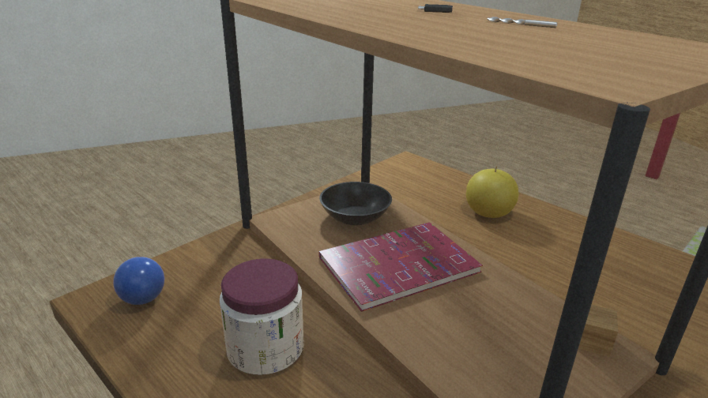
**Question:** What is the distance between the camera and the bowl seen at (355, 202) (centimeters)? Leave out the unit.
**Answer:** 80.9

**Question:** Can you tell how far the jar seen at (261, 316) is from the camera (centimeters)? Leave out the unit.
**Answer:** 48.6

**Question:** Depth check: is the plug seen at (436, 8) in front of the book seen at (397, 264) from the camera's point of view?
**Answer:** yes

**Question:** At what distance from the camera does the point at (664, 336) appear (centimeters)? Leave out the unit.
**Answer:** 51.9

**Question:** The book seen at (397, 264) from the bowl seen at (355, 202), distance (centimeters)? Leave out the unit.
**Answer:** 18.1

**Question:** distance from camera to the point at (524, 364) (centimeters)? Leave out the unit.
**Answer:** 52.3

**Question:** The point at (554, 98) is how far from the camera (centimeters)? Leave out the unit.
**Answer:** 30.1

**Question:** Distance from camera: which is greater, the point at (137, 317) or the point at (224, 293)?
**Answer:** point at (137, 317)

